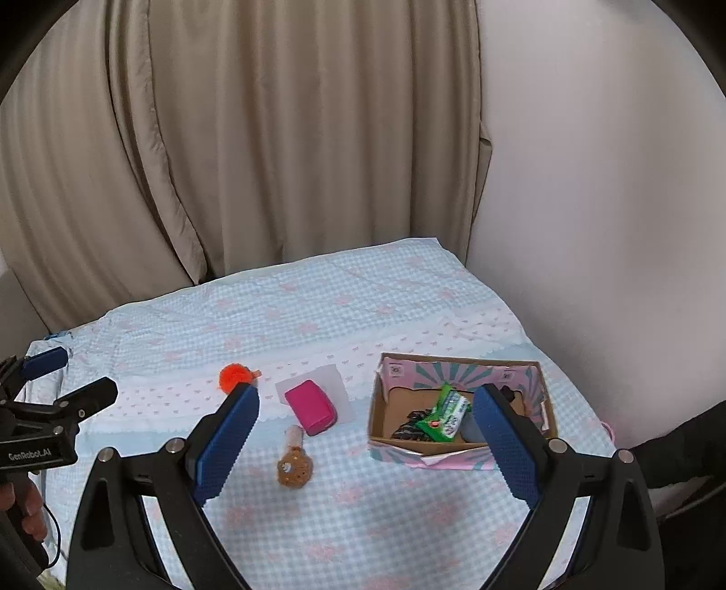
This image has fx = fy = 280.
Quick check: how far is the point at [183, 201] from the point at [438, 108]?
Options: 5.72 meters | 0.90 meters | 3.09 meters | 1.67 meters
0.90 meters
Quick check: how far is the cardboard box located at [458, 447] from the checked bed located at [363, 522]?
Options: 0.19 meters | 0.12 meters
0.19 meters
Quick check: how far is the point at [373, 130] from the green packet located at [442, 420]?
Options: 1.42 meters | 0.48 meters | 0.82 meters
0.82 meters
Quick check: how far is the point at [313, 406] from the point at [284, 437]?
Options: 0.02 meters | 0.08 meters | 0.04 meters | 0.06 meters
0.08 meters
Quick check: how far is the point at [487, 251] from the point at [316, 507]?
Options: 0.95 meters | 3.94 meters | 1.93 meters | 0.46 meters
0.95 meters
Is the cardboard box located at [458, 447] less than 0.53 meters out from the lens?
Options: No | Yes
Yes
